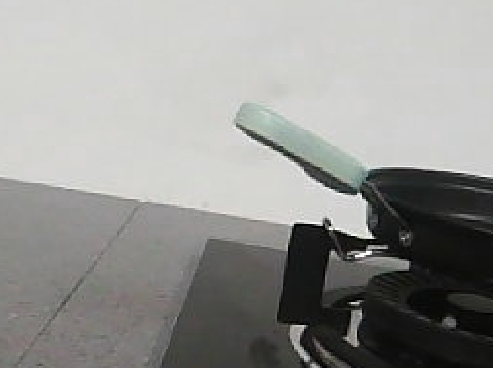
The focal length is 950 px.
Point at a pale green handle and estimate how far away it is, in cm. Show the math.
Position in the image: (322, 160)
Edge pixels: (238, 110), (362, 184)
Size in pixels = √((362 − 238)² + (184 − 110)²) = 144 px
Actual size ≈ 6.3 cm
Depth = focal length × actual size / size in pixels = 950 × 6.3 / 144 = 41.6 cm
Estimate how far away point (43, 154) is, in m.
0.745
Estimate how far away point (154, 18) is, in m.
0.711
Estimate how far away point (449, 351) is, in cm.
42.4
